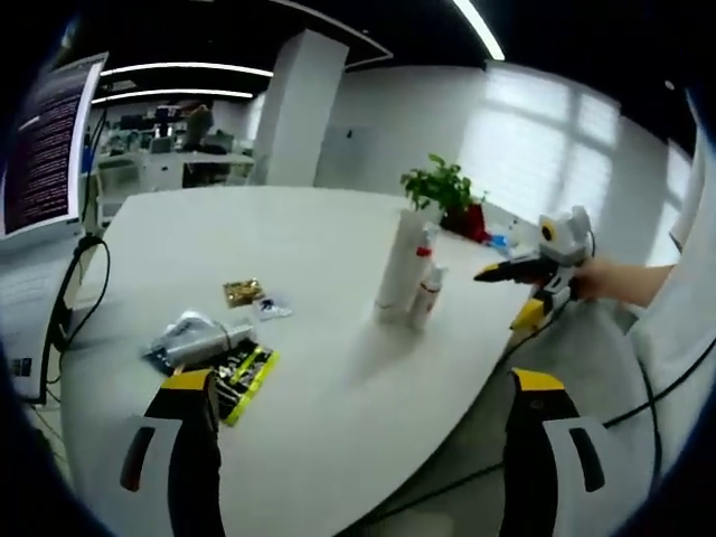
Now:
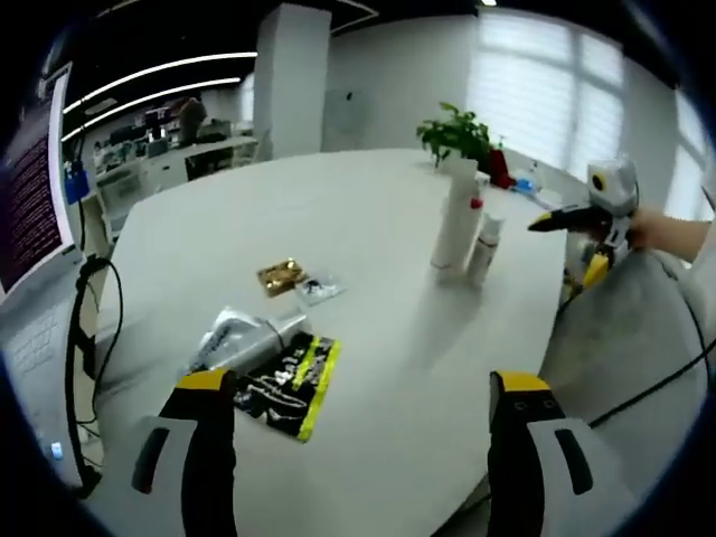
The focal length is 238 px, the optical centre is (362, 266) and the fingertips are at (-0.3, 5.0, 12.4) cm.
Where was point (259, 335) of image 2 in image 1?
[212, 333]
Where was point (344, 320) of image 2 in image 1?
[287, 337]
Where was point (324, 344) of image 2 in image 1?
[265, 352]
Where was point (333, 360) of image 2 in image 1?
[270, 367]
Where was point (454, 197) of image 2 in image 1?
[401, 244]
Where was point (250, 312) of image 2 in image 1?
[210, 315]
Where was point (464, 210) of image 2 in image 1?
[410, 257]
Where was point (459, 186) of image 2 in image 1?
[403, 234]
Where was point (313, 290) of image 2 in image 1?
[267, 308]
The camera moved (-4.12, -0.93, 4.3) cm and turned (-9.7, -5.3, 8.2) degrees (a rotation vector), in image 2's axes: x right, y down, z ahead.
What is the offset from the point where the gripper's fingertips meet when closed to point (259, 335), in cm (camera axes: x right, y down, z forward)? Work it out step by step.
Same point in image 1: (212, 333)
Lens distortion: too large to triangulate
Estimated depth: about 21.6 cm
Right of the camera: about -10.4 cm
Down from the camera: about 6.9 cm
From the fingertips = (right, down, depth) - fingertips = (-10.4, 6.9, 21.6) - (-0.3, 5.0, 12.4) = (-10.1, 1.9, 9.2) cm
Between the fingers? no
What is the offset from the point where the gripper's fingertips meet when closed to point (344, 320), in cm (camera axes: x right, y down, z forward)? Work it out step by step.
Same point in image 1: (287, 337)
Lens distortion: too large to triangulate
Estimated depth: about 28.4 cm
Right of the camera: about -2.3 cm
Down from the camera: about 6.5 cm
From the fingertips = (right, down, depth) - fingertips = (-2.3, 6.5, 28.4) - (-0.3, 5.0, 12.4) = (-2.0, 1.5, 16.0) cm
Between the fingers? no
